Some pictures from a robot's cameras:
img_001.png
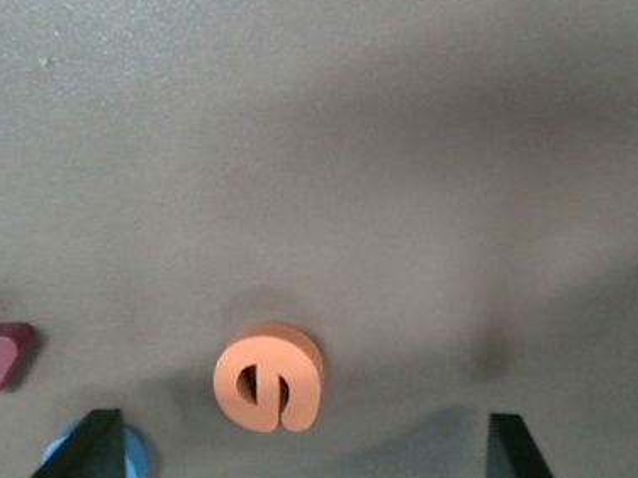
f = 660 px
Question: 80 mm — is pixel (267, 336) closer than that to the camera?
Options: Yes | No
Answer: No

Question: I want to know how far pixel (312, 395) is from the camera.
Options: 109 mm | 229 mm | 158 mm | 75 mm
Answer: 158 mm

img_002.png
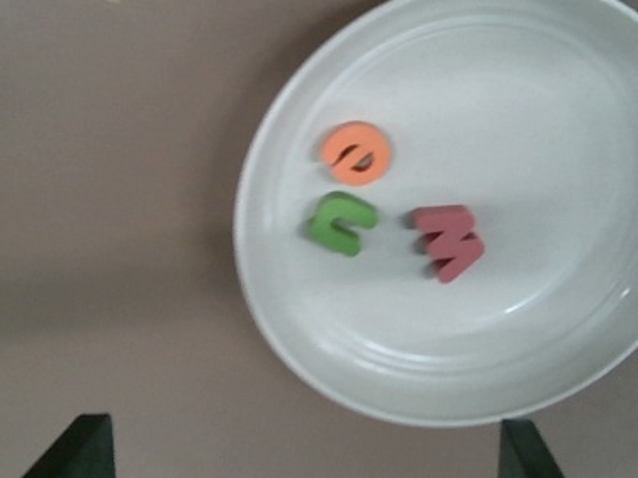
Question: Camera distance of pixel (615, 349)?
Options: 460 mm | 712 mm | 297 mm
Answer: 297 mm

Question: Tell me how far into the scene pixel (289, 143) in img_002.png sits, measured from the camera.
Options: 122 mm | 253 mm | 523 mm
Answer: 253 mm

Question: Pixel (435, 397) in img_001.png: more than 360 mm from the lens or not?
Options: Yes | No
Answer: No

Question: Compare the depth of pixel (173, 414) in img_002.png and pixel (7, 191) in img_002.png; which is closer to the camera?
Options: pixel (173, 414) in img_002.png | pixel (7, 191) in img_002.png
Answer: pixel (7, 191) in img_002.png

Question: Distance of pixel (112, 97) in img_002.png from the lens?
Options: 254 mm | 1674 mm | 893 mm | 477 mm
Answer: 254 mm

